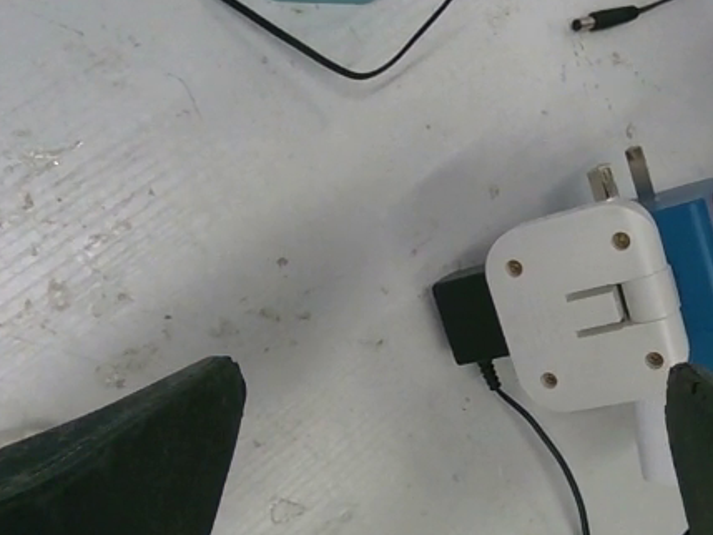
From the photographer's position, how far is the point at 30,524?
3.44 inches

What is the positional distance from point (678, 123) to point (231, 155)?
0.689 ft

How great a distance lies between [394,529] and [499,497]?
0.158ft

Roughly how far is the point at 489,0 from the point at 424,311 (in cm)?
13.6

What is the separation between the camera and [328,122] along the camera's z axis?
28.9 centimetres

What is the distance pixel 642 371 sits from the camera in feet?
0.717

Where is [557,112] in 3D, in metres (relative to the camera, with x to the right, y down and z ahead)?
(0.090, -0.070, 0.314)

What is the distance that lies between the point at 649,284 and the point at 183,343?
0.165 meters

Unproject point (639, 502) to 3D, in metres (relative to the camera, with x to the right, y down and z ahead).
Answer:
(0.134, 0.112, 0.322)

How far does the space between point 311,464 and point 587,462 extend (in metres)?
0.127

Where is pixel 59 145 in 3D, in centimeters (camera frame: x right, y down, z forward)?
(-9.9, -4.1, 26.5)

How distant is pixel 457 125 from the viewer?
30.2cm

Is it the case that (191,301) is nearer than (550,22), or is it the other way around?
(191,301)

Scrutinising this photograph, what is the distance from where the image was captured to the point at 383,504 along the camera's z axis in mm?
291

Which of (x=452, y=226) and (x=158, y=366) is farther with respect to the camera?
(x=452, y=226)

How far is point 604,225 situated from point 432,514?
0.149 metres

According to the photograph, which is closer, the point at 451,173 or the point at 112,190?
the point at 112,190

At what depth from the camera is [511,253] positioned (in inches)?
9.09

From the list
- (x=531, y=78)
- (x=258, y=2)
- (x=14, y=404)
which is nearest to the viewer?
(x=14, y=404)

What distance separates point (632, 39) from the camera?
1.069ft

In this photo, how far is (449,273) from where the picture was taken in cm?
30.0

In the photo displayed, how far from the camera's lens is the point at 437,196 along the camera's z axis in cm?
29.9

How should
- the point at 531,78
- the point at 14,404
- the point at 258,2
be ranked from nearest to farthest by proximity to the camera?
the point at 14,404 → the point at 258,2 → the point at 531,78
